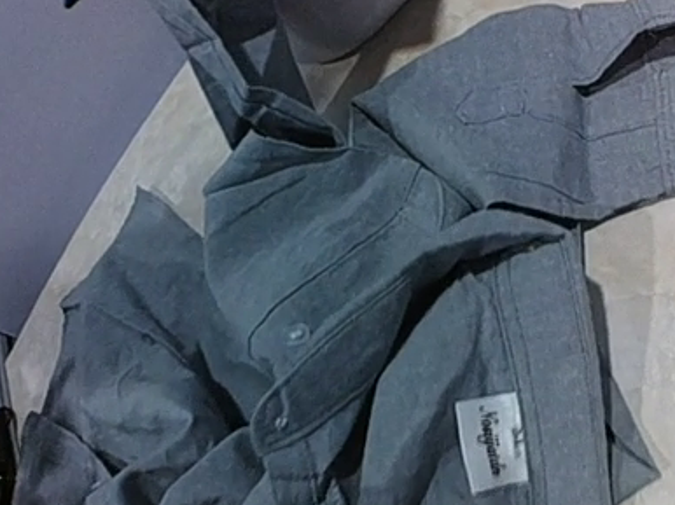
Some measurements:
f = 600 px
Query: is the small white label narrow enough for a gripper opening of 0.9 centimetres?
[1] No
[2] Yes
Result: [1] No
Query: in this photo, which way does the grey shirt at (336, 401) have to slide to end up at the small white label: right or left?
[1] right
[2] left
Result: [1] right
